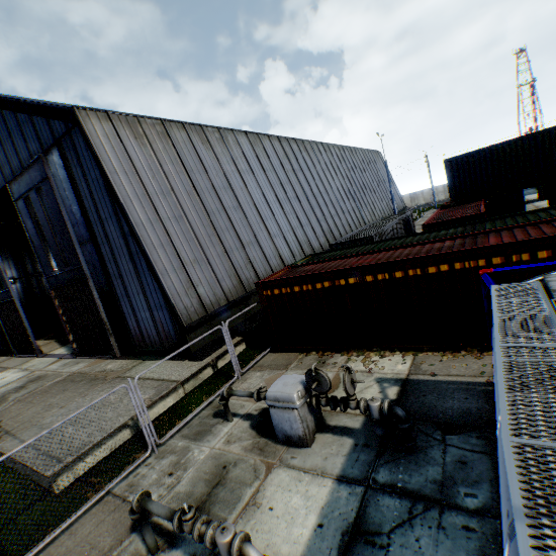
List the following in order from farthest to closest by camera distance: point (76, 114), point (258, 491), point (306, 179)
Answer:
point (306, 179) > point (76, 114) > point (258, 491)

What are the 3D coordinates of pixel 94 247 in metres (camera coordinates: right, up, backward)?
(-8.58, 1.43, -14.82)

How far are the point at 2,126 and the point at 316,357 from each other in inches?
767

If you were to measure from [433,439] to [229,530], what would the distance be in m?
4.47

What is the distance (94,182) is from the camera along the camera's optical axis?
13742 millimetres

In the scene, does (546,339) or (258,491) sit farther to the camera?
(258,491)

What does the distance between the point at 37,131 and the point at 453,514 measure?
2000 centimetres

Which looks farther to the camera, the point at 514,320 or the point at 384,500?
the point at 384,500

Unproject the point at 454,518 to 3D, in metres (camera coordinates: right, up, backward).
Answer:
(2.68, -3.66, -4.96)

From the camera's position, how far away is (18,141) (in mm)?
15925

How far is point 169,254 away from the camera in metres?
13.6

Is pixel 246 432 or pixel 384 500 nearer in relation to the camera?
pixel 384 500

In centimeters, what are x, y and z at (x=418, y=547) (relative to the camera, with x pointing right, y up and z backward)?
(201, -389, -467)

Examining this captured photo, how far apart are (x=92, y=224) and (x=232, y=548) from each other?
14.6 metres

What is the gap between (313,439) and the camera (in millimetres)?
7379

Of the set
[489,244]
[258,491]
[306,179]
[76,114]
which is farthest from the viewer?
[306,179]

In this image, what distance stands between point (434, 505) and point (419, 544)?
0.72 meters

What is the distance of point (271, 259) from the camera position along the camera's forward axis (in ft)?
62.9

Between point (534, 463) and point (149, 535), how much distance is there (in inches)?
241

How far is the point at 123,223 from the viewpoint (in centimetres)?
1352

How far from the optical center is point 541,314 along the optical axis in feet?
13.9

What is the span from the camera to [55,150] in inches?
571

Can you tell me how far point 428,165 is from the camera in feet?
183
